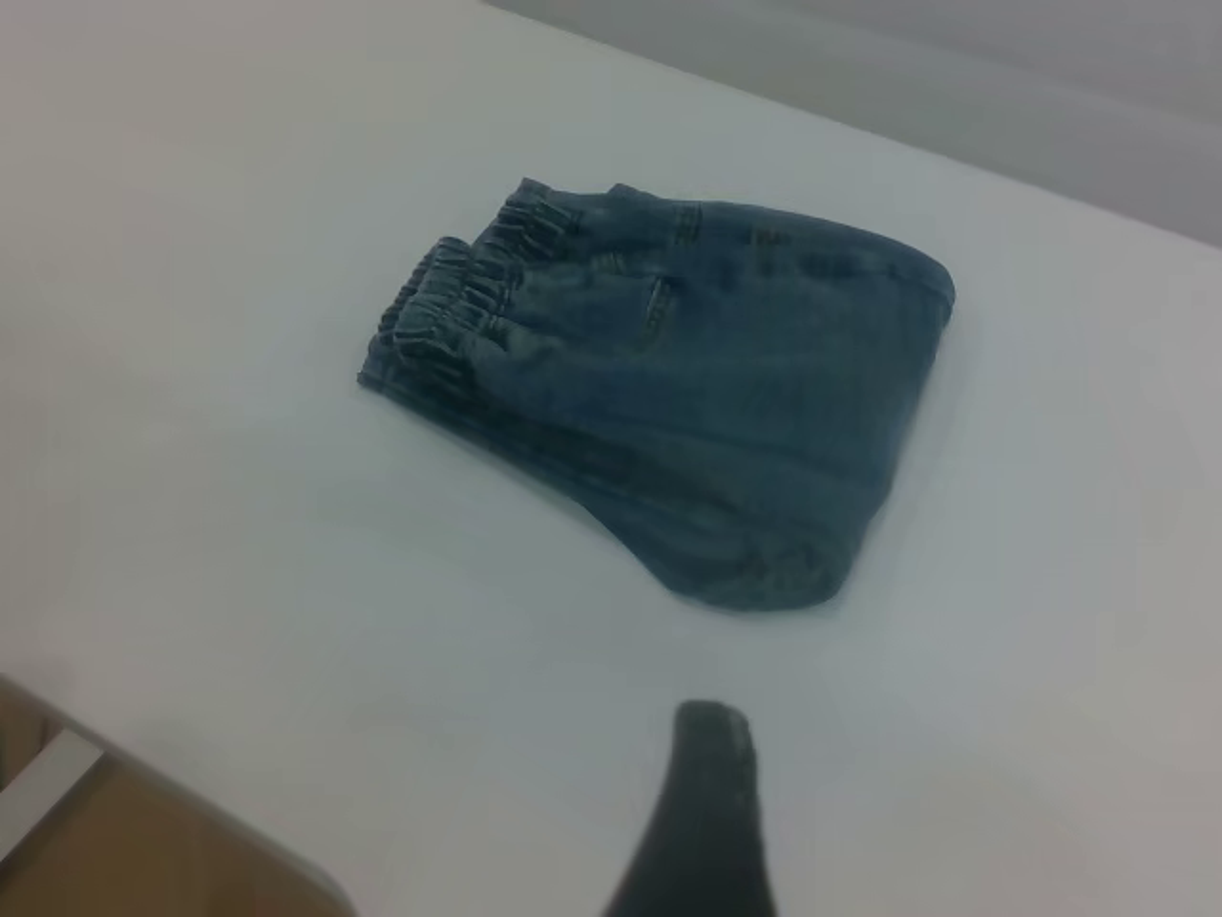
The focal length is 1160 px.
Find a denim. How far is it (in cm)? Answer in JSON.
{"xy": [707, 371], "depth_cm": 54.4}
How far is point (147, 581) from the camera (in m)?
0.483
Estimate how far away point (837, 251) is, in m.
0.571
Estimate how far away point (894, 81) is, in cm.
80.9
